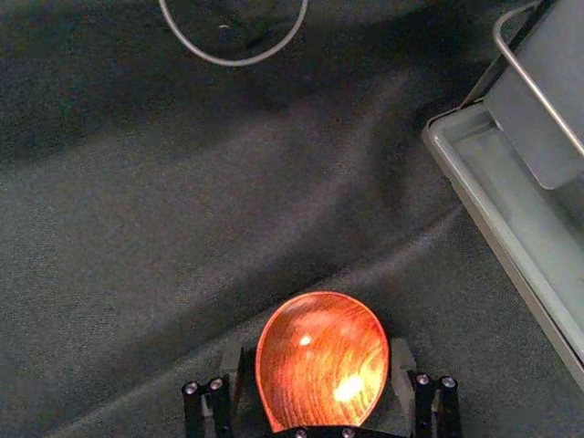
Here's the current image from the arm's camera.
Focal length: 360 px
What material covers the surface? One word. Fabric
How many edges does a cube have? Twelve edges
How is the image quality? The image is somewhat soft and grainy, with dim areas near the top.
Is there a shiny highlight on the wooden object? Yes, bright light reflects off its glossy surface.
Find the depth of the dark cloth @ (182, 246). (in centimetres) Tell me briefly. Its depth is about 20.9 cm.
